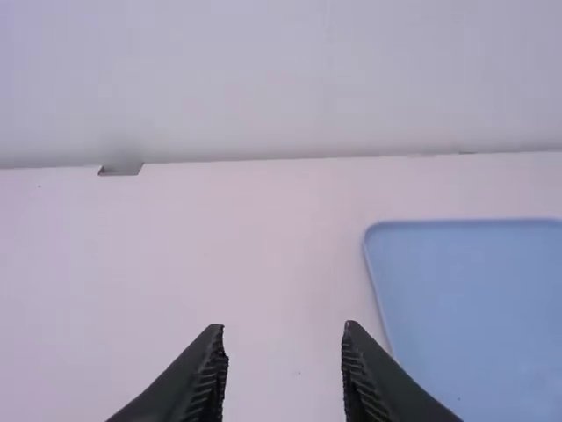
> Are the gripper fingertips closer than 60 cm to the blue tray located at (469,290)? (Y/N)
Y
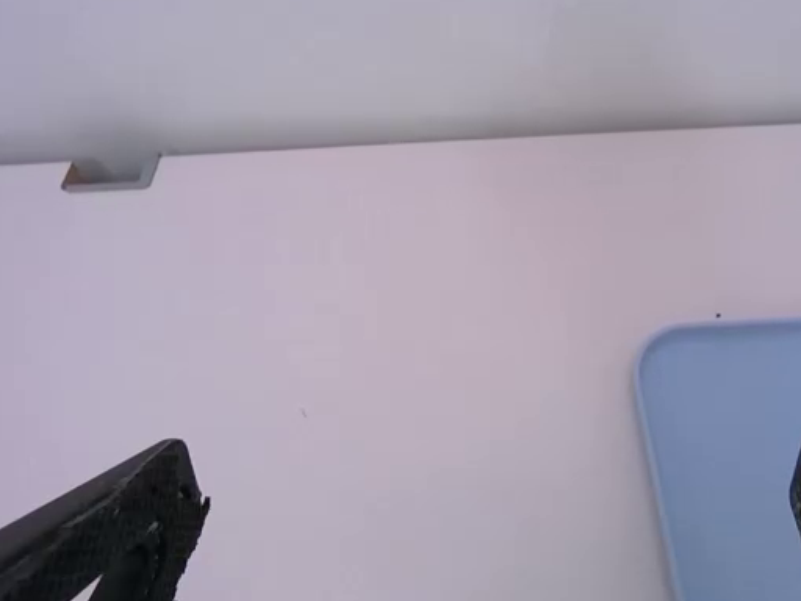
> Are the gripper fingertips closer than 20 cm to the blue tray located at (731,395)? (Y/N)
N
